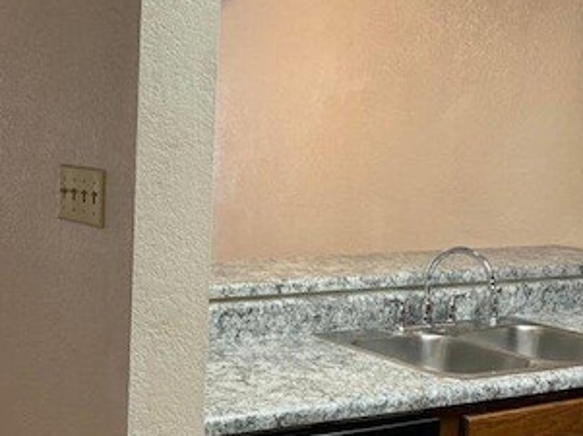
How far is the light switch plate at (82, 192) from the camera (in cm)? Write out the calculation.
Edge pixels: (83, 166), (83, 225)
Real size: about 10.8 cm
Apparent size = 225 - 166 = 59 px
Focal length: about 940 px
Depth = focal length * real size / apparent size = 940 * 10.8 / 59 = 172.1 cm
